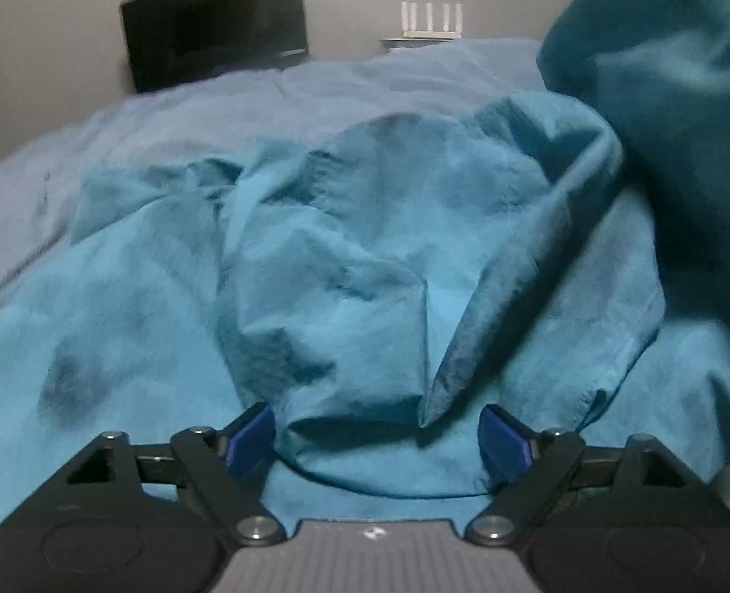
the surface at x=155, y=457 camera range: 8 cm
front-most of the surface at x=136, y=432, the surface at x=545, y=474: the surface at x=545, y=474
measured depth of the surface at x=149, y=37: 120 cm
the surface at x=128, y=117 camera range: 67 cm
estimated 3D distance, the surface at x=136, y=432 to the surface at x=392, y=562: 16 cm
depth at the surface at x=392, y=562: 5 cm
